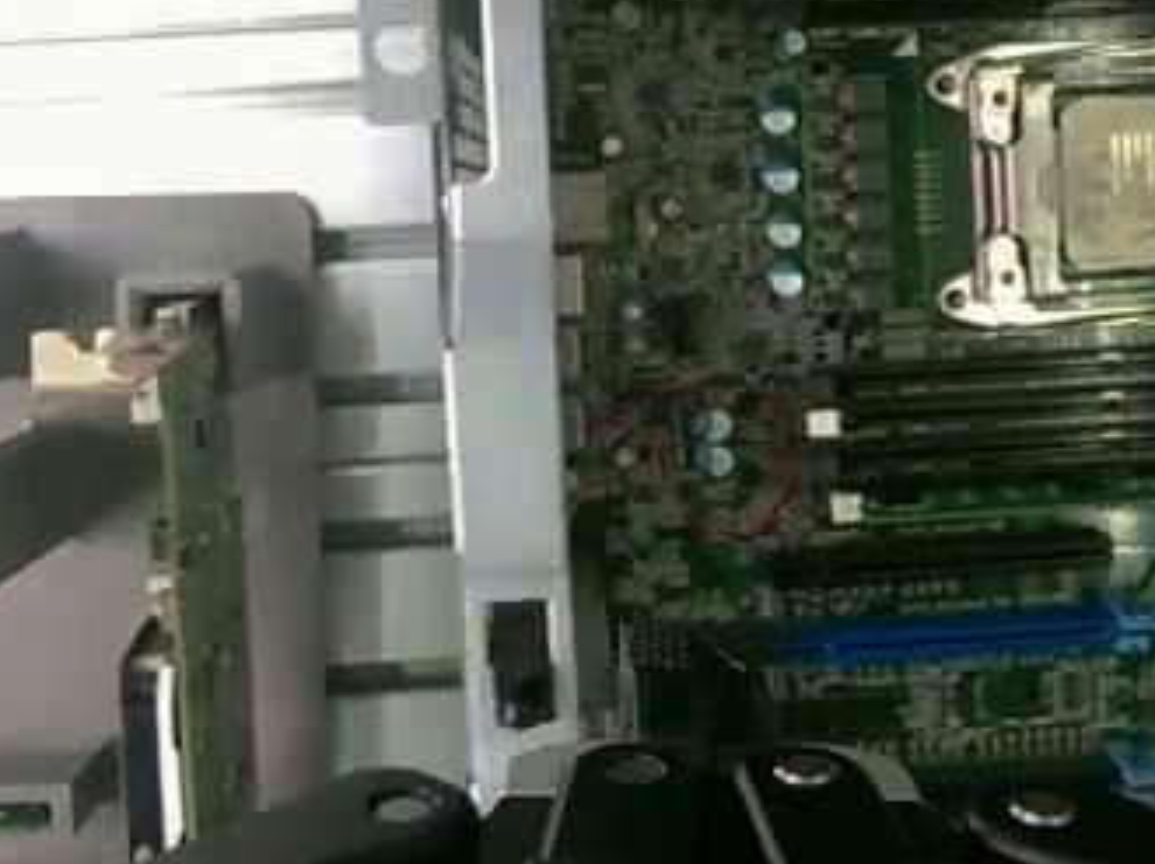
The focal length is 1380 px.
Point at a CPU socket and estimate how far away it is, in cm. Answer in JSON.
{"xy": [1128, 162], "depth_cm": 35.5}
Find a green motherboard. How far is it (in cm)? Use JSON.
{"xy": [1041, 208], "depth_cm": 35.6}
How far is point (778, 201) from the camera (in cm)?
35.8
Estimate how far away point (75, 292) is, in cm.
37.0
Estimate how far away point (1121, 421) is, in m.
0.36
